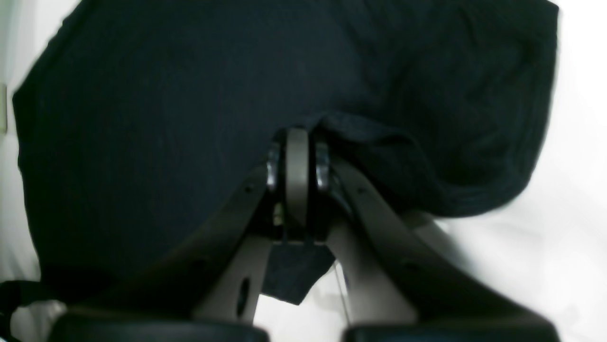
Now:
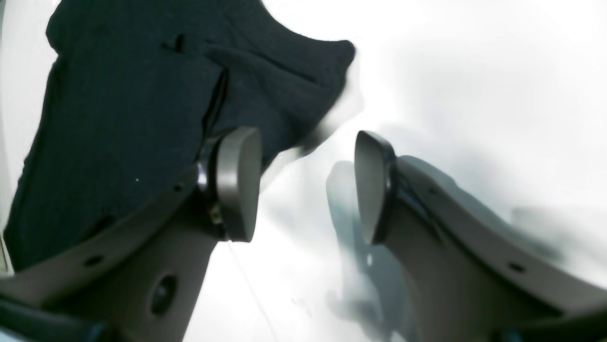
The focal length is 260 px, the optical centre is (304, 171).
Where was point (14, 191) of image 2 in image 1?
[43, 52]
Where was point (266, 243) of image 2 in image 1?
hidden
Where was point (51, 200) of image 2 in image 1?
[94, 76]
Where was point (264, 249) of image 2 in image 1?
hidden
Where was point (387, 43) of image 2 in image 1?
[578, 38]
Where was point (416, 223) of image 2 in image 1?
on the gripper
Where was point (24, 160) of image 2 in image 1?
[63, 21]
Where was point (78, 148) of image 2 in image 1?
[141, 30]
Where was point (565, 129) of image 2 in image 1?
out of view
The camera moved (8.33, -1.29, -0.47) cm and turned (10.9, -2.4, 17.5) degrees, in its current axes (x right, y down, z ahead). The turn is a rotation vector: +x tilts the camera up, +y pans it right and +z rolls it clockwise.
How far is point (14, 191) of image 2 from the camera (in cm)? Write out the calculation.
In image 1: (43, 52)
Lens distortion: too large to triangulate
Depth: about 44.7 cm
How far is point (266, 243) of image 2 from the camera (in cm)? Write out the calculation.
In image 1: hidden, so can't triangulate
Depth: about 19.2 cm
